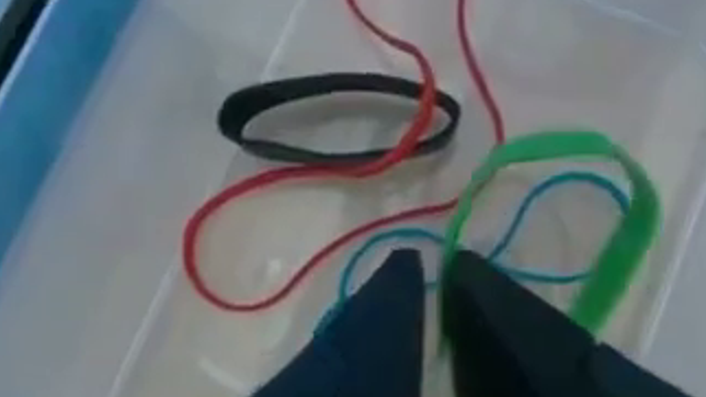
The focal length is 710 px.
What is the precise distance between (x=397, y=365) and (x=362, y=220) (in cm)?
11.0

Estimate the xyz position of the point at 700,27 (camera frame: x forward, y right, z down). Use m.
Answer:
(0.176, 0.089, -0.044)

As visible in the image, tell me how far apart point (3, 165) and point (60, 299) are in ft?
0.128

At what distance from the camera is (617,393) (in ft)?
0.212

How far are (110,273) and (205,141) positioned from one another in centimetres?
4.2

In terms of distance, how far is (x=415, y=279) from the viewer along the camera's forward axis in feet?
0.309

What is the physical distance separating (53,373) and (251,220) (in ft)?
0.209

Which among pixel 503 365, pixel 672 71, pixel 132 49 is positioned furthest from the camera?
pixel 132 49

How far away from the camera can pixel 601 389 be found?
6.6 centimetres

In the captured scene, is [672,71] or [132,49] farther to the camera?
[132,49]

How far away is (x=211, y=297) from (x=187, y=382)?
0.85 inches

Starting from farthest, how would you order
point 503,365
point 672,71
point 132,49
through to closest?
1. point 132,49
2. point 672,71
3. point 503,365

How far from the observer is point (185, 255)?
0.183 meters

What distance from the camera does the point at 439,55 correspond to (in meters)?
0.184

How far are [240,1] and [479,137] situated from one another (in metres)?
0.076

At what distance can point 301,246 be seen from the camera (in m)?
0.181

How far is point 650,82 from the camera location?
0.576 feet

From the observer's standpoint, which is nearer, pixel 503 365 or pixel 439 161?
pixel 503 365

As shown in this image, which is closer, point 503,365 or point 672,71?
point 503,365

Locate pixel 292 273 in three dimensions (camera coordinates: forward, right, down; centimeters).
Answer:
(18.0, -1.5, 1.9)

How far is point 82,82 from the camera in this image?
19.5cm

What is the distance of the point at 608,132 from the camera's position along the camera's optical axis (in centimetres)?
17.5

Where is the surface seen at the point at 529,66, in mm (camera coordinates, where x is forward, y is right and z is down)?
(181, 46, -34)
